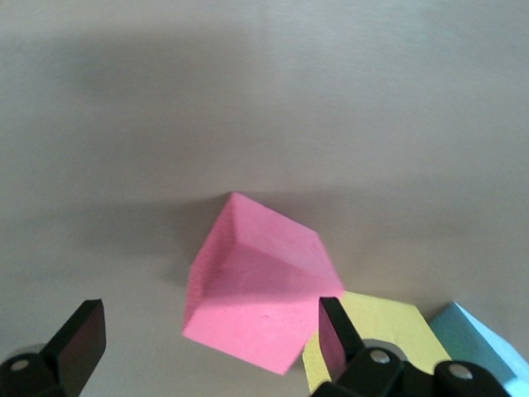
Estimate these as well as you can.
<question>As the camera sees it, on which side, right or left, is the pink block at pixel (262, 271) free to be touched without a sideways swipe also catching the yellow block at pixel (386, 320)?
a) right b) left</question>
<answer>b</answer>
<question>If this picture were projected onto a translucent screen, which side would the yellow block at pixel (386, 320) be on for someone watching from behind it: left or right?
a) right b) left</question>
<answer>b</answer>
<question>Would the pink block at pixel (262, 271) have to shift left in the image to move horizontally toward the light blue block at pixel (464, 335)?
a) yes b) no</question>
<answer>b</answer>
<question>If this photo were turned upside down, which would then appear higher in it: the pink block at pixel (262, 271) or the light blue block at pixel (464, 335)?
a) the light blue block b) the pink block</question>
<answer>a</answer>
